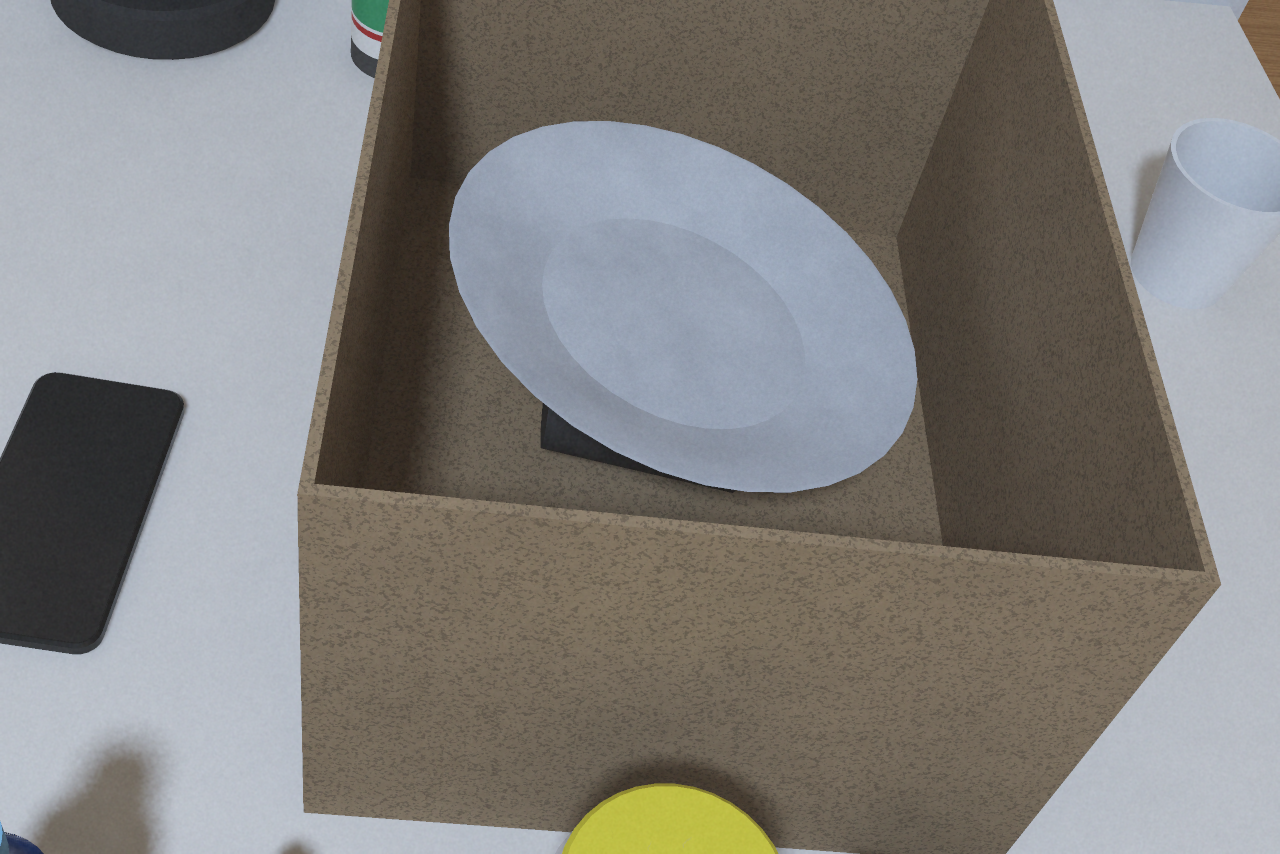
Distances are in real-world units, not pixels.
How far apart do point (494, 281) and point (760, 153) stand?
10.15 inches

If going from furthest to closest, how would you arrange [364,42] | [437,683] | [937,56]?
[364,42], [937,56], [437,683]

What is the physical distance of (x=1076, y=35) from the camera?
1.099 metres

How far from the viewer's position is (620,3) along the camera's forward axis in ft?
2.614

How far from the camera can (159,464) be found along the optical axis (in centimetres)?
72.6

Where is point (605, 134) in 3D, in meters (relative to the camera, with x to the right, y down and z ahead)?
(-0.017, -0.145, 0.760)

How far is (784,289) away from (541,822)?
285 mm

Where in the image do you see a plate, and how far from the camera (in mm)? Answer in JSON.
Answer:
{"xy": [682, 306], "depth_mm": 724}

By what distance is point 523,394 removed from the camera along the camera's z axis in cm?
79.6

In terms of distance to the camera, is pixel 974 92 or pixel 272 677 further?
pixel 974 92

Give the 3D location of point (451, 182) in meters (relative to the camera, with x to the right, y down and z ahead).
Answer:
(-0.110, -0.142, 0.891)

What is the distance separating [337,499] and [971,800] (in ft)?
0.998

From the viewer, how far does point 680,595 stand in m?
0.511

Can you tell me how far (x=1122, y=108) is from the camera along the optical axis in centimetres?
105.0

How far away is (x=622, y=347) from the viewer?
690mm

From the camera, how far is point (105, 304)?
79.4cm

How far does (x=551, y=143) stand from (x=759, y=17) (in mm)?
145

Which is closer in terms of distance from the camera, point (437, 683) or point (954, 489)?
point (437, 683)
